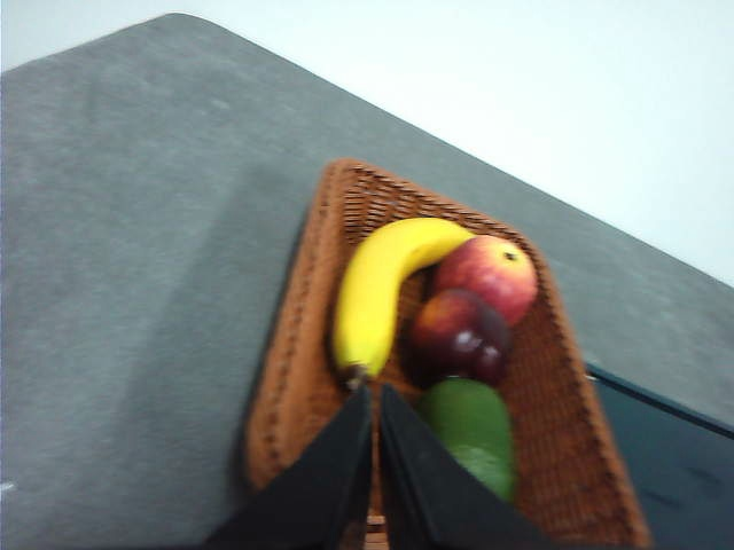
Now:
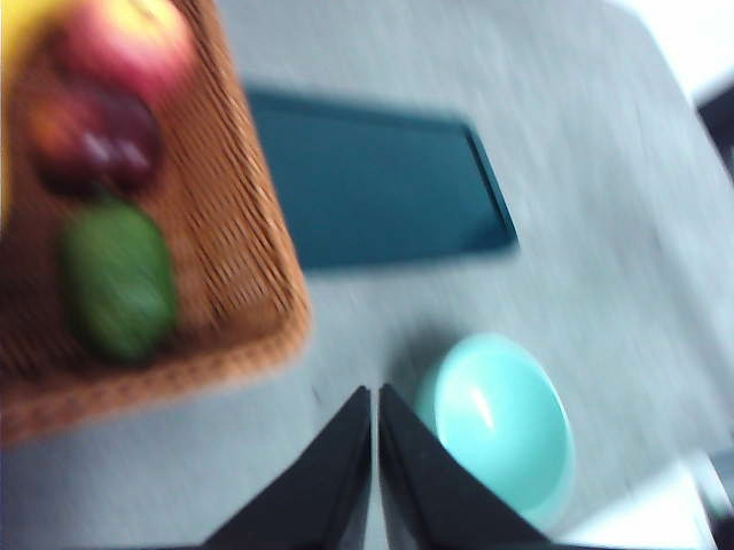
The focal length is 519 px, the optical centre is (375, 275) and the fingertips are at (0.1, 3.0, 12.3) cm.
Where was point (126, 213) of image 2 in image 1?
[483, 388]
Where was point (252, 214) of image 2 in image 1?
[586, 444]
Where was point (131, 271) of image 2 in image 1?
[485, 431]
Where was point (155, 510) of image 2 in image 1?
out of view
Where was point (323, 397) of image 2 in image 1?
out of view
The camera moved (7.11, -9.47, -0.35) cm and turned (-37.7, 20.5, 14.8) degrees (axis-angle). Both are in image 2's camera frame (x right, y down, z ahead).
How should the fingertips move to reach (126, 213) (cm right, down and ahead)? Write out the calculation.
Match in image 1: (483, 388)
Lens distortion: small
With the camera's turn undone = (483, 388) rotated by (37.7, -20.5, -14.8) degrees = (270, 20)
Disparity in y = 20 - 213 = -193 px
Pixels from centre = 20 - 275 = -255 px
Depth = (focal length * move down - pixels from centre * move ahead) / disparity = (519 * (-9.47) - (-255) * (-0.35)) / (-193) = (-4914.93 - 89.25) / (-193) = -5004.18 / (-193) = 25.9 cm
Right of the camera = (x - centre x) * depth / focal length = (126 - 375) * 25.9 / 519 = -12.4 cm
Down from the camera = (y - centre y) * depth / focal length = (213 - 275) * 25.9 / 519 = -3.1 cm
From the fingertips = (right, down, depth) - fingertips = (-12.4, -3.1, 25.9) - (0.1, 3.0, 12.3) = (-12.5, -6.1, 13.6) cm
If I closed now, would that point be between the fingertips? no
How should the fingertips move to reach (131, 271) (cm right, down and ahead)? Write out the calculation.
Match in image 1: (485, 431)
Lens distortion: small
With the camera's turn undone = (485, 431) rotated by (37.7, -20.5, -14.8) degrees = (283, 67)
Disparity in y = 67 - 271 = -204 px
Pixels from centre = 67 - 275 = -208 px
Depth = (focal length * move down - pixels from centre * move ahead) / disparity = (519 * (-9.47) - (-208) * (-0.35)) / (-204) = (-4914.93 - 72.8) / (-204) = -4987.73 / (-204) = 24.4 cm
Right of the camera = (x - centre x) * depth / focal length = (131 - 375) * 24.4 / 519 = -11.5 cm
Down from the camera = (y - centre y) * depth / focal length = (271 - 275) * 24.4 / 519 = -0.2 cm
From the fingertips = (right, down, depth) - fingertips = (-11.5, -0.2, 24.4) - (0.1, 3.0, 12.3) = (-11.6, -3.2, 12.1) cm
If I closed now, would that point be between the fingertips? no
